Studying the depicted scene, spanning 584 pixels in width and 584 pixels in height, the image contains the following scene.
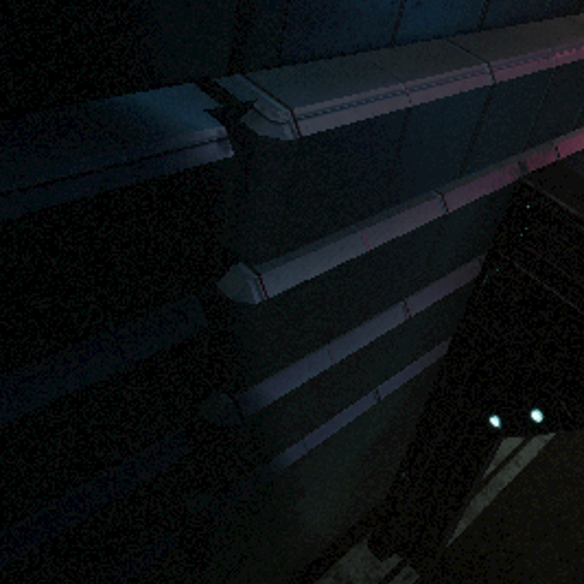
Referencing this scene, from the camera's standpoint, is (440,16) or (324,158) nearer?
(324,158)

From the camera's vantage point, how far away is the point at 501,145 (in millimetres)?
4361

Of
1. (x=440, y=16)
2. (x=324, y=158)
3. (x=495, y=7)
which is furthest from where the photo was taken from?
(x=495, y=7)

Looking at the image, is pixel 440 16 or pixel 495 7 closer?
pixel 440 16

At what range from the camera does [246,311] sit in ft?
11.8

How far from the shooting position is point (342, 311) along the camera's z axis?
4.25 m

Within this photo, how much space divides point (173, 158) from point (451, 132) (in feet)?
6.00

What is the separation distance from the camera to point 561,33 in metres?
4.45

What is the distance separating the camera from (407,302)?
5067mm

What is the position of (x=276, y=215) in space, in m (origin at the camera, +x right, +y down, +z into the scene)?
(-0.06, -0.36, 3.19)

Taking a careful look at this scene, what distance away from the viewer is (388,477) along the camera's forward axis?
8.10 m

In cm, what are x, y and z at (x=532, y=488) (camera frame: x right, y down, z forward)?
(310, 248, 896)

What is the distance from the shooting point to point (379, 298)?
14.8 feet

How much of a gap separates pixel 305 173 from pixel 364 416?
2964 mm

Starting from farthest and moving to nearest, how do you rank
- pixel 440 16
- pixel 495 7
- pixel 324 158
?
pixel 495 7 → pixel 440 16 → pixel 324 158

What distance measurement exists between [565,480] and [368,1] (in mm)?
7897

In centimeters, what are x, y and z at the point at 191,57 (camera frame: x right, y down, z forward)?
(-37, -88, 260)

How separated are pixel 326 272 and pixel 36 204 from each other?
1798 millimetres

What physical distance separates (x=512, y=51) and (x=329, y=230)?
1682 mm

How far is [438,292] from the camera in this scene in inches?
207

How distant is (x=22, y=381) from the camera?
9.62 feet

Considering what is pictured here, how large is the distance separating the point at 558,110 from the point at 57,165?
3.59 metres
